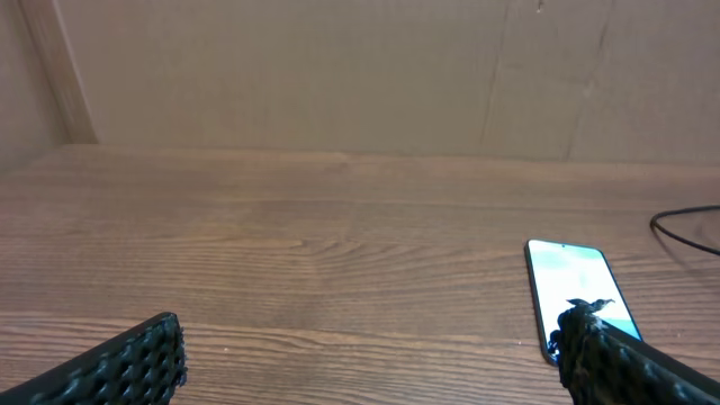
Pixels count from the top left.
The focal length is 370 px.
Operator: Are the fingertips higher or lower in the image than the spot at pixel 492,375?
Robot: higher
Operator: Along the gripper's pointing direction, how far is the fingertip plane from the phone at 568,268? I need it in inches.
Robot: ~8.8 in
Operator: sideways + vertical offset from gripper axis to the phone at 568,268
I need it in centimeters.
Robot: 20.4 cm right, 14.3 cm down
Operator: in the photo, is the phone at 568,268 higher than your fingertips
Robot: yes
